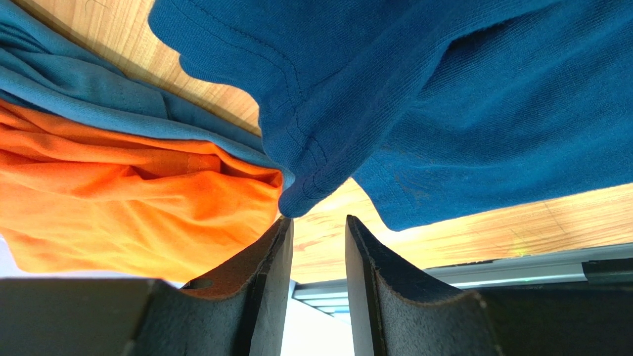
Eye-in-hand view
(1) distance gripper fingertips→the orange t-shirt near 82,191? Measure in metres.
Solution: 0.132
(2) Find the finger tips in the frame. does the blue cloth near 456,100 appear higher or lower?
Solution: higher
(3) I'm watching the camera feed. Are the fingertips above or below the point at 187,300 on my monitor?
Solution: above
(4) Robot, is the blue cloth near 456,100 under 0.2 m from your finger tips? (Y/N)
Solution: Y
